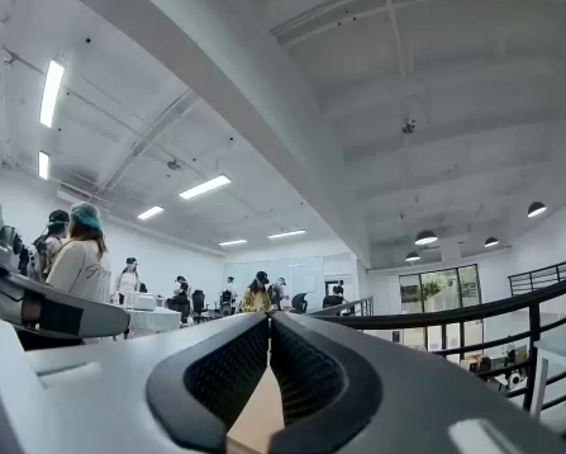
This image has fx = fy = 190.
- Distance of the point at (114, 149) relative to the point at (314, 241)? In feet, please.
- About 19.5 feet, straight-line.
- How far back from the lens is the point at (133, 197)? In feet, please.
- The camera is 15.7 feet from the point at (133, 197).
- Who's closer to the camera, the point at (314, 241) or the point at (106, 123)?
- Closer: the point at (106, 123)
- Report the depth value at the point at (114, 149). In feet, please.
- Around 9.1 feet.
